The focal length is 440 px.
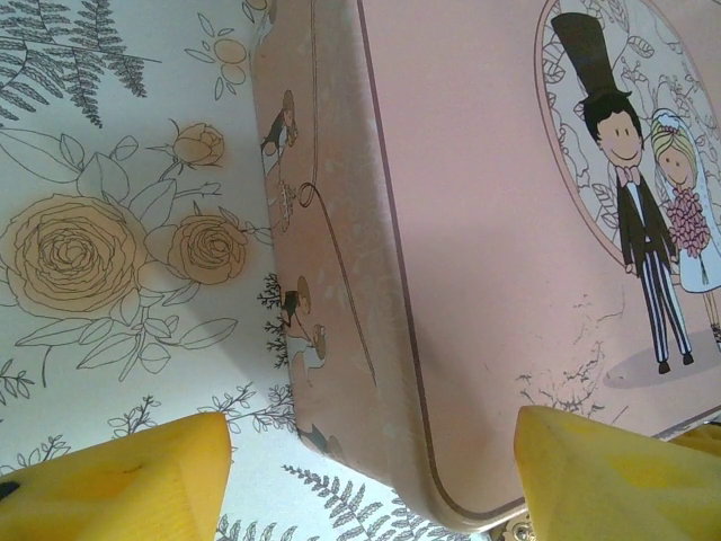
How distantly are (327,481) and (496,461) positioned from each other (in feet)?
0.29

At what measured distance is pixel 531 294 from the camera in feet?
0.37

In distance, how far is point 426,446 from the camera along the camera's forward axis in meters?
0.09

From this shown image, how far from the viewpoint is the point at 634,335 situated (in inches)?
5.18

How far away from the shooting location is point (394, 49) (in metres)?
0.11

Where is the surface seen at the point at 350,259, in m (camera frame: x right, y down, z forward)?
(-0.003, -0.003, 0.111)

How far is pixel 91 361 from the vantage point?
0.14 m

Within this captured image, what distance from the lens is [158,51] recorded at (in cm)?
16.4

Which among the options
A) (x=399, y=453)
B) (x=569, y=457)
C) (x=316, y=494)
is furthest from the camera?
(x=316, y=494)

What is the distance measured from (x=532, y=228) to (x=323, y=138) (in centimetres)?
6.2

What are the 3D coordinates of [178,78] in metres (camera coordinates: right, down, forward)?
(-0.071, -0.073, 0.166)

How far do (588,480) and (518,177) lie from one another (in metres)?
0.08

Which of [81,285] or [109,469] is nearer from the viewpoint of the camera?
[109,469]

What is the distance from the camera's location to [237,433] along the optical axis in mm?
153

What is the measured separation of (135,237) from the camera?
149mm

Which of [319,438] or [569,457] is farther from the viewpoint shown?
[319,438]

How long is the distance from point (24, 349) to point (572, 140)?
177 millimetres
